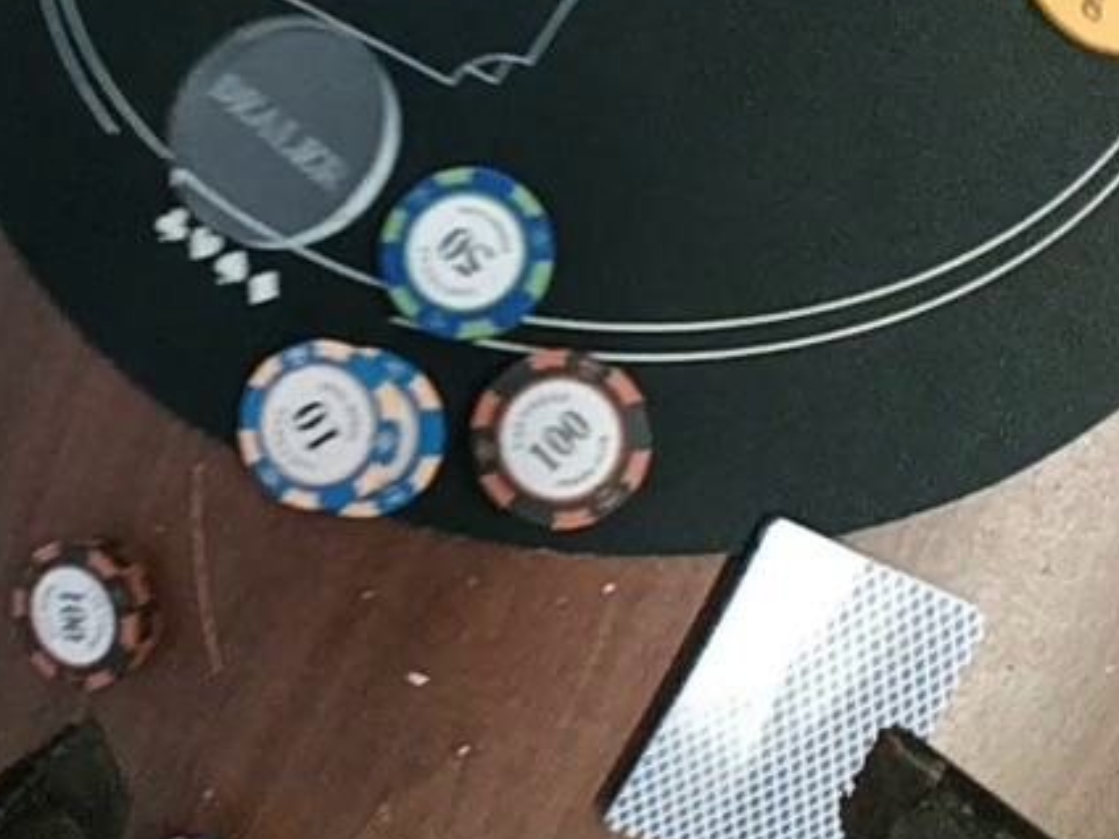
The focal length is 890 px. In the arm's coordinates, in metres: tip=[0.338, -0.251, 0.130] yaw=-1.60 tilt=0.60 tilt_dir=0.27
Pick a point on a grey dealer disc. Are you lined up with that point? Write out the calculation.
Grey dealer disc: at (286, 130)
Where the gripper would land if lowered straight down: (577, 627)
Offset right in the image ≈ -0.070 m
Offset up in the image ≈ 0.120 m
Image right, in the arm's axes = (cos(yaw), sin(yaw)) = (cos(-1.60), sin(-1.60)) = (-0.029, -1.000)
Image up, in the arm's axes = (-sin(yaw), cos(yaw)) = (1.000, -0.029)
Move = offset right × image right + offset up × image up = -0.070 × (-0.029, -1.000) + 0.120 × (1.000, -0.029) = (0.122, 0.067) m
Target = tip + move = (0.338, -0.251) + (0.122, 0.067) = (0.460, -0.184) m
Distance to move = √(0.122² + 0.067²) = 0.139 m
Lined up (within 0.02 m)? 0.139 ≥ 0.02, so no
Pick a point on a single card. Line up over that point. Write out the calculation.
Single card: at (795, 711)
Where the gripper would land if lowered straight down: (577, 627)
Offset right in the image ≈ 0.053 m
Offset up in the image ≈ -0.021 m
Image right, in the arm's axes = (cos(yaw), sin(yaw)) = (cos(-1.60), sin(-1.60)) = (-0.029, -1.000)
Image up, in the arm's axes = (-sin(yaw), cos(yaw)) = (1.000, -0.029)
Move = offset right × image right + offset up × image up = 0.053 × (-0.029, -1.000) + (-0.021) × (1.000, -0.029) = (-0.023, -0.052) m
Target = tip + move = (0.338, -0.251) + (-0.023, -0.052) = (0.315, -0.303) m
Distance to move = √((-0.023)² + (-0.052)²) = 0.057 m
Lined up before moving (within 0.02 m)? 0.057 ≥ 0.02, so no
